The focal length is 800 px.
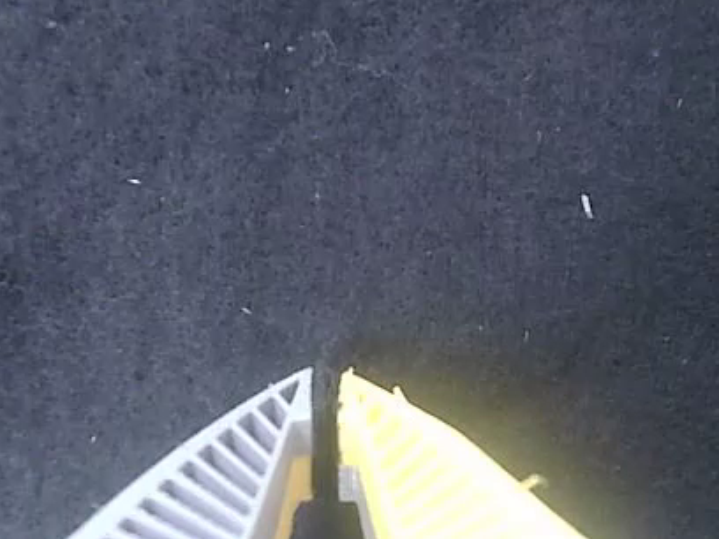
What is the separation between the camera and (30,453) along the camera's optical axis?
140 mm

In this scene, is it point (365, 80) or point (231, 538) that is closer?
point (231, 538)

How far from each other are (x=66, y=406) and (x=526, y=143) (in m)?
0.09

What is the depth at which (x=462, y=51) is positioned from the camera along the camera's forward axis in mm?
141

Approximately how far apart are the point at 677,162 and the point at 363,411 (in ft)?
0.23

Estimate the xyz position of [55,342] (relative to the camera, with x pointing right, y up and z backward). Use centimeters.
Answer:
(-5.2, -1.3, -14.1)

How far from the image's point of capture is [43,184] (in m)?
0.14

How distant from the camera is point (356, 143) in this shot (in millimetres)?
141

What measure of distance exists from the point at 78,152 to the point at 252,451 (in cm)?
6.8

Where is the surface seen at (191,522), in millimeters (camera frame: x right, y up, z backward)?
(-19, -28, -91)

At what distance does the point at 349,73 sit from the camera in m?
0.14

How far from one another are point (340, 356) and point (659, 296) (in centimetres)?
5.6

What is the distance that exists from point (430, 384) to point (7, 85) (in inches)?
3.56

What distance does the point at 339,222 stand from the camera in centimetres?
14.0

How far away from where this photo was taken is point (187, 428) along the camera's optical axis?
0.452ft

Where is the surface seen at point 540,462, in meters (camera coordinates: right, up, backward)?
(0.031, -0.033, -0.135)

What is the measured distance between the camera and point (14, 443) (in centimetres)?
14.0

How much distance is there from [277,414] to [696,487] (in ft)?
0.24

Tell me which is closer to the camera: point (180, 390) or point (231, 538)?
point (231, 538)

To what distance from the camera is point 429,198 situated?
13.9cm

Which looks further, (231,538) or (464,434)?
(464,434)
